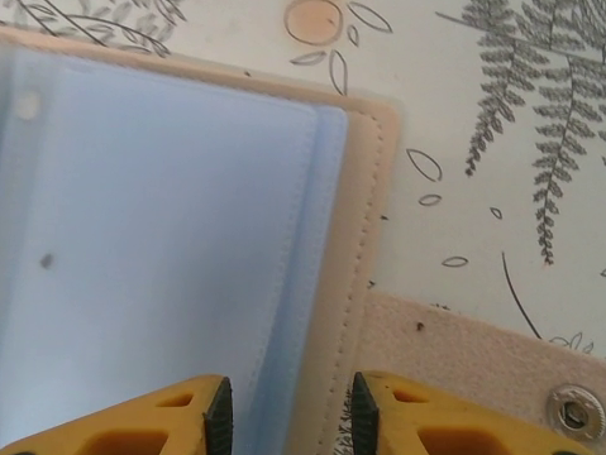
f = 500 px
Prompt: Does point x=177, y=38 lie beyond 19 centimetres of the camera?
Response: no

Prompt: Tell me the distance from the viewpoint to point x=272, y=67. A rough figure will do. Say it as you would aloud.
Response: eleven centimetres

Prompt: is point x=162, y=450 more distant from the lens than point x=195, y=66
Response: no

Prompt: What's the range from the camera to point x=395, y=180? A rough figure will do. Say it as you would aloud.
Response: eleven centimetres

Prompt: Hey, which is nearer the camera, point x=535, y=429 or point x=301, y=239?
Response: point x=535, y=429

